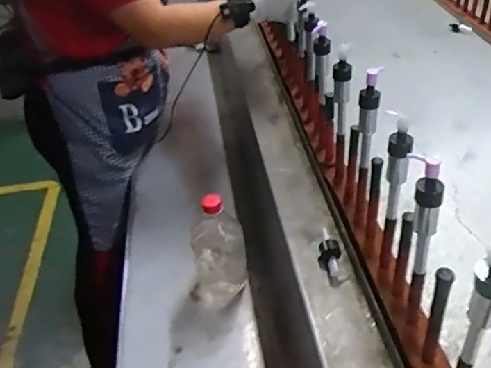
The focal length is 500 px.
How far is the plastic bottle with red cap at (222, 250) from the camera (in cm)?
86.8
